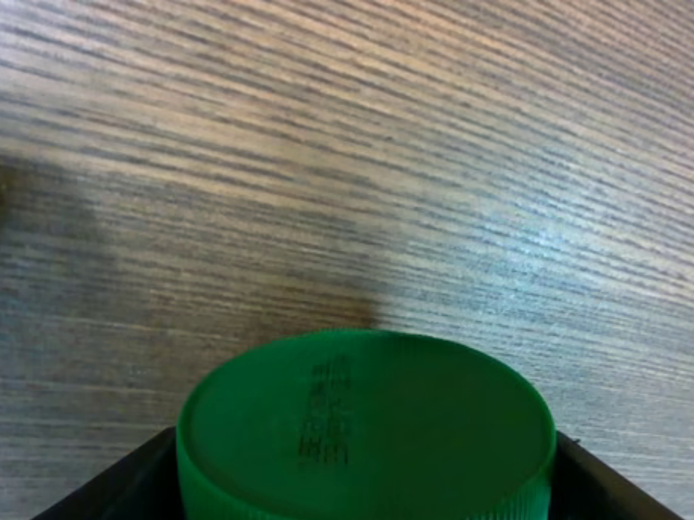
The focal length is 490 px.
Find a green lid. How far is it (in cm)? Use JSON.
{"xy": [366, 435], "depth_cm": 7.6}
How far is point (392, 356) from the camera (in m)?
0.097
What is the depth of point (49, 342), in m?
0.102
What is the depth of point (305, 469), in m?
0.069
